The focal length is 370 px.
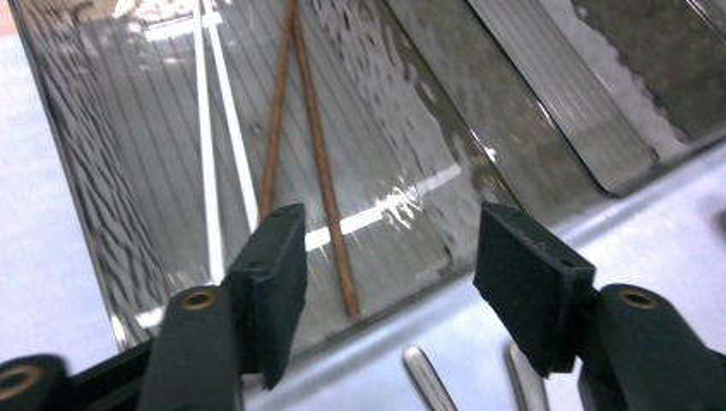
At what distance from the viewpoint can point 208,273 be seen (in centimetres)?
19.5

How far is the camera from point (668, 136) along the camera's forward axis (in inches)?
10.97

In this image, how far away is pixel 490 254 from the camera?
9.5 centimetres

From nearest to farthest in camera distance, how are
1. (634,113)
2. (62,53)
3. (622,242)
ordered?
(62,53) < (622,242) < (634,113)

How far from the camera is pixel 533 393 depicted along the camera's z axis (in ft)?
0.66

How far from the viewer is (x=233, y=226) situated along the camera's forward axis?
0.20m

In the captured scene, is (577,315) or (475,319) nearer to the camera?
(577,315)

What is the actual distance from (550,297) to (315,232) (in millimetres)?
154

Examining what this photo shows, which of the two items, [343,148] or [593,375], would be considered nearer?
[593,375]

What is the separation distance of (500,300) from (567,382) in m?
0.17

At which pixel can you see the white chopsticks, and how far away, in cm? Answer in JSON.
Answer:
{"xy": [208, 172], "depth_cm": 21.2}

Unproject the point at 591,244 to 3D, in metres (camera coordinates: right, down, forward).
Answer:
(0.152, 0.025, 0.245)

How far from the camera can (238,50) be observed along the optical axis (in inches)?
9.70

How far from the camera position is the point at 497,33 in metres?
0.29

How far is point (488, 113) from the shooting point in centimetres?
23.8

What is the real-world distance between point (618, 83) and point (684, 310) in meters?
0.17

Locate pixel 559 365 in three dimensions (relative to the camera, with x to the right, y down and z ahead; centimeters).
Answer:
(4.0, 3.3, 7.5)

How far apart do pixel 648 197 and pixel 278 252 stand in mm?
296
